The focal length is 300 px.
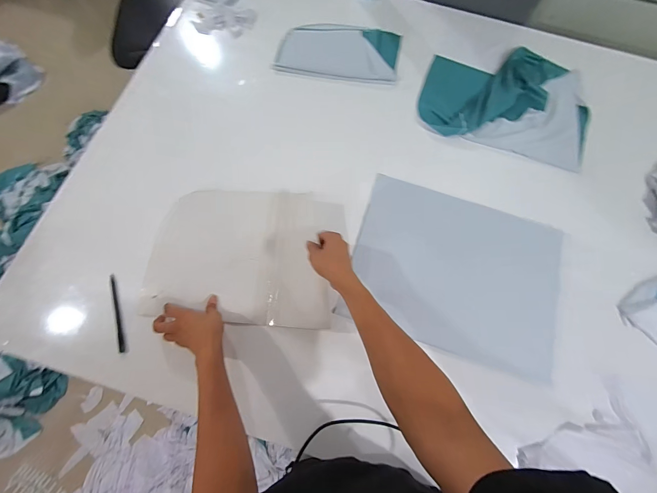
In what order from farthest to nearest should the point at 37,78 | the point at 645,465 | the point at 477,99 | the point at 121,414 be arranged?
1. the point at 37,78
2. the point at 121,414
3. the point at 477,99
4. the point at 645,465

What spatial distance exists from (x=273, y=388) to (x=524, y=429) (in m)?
0.483

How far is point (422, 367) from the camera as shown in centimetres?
38.3

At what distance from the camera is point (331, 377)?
0.572m

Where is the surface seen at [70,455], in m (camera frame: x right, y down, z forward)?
(-1.053, 0.852, 1.226)

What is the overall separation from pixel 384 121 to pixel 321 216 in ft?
1.122

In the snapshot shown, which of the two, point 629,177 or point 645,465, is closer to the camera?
point 645,465

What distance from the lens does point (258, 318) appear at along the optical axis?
60.4 centimetres

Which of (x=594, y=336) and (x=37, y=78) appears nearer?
(x=594, y=336)

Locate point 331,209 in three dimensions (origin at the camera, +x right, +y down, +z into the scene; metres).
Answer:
(0.006, -0.084, 0.677)

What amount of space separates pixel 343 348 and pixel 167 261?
1.326 feet

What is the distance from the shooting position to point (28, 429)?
4.183 ft

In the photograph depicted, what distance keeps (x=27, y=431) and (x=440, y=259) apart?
5.953ft

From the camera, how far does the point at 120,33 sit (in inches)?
54.51

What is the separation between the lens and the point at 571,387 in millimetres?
598

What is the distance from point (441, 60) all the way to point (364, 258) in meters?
0.624

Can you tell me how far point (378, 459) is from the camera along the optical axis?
526mm

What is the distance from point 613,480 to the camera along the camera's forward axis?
54.4cm

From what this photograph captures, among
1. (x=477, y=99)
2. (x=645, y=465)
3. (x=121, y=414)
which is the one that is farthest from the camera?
(x=121, y=414)

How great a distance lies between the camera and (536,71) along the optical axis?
0.841 metres

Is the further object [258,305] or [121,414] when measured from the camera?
[121,414]

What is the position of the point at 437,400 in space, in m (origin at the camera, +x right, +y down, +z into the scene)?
(0.127, 0.179, 0.349)

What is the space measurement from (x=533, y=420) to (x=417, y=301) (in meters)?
0.305
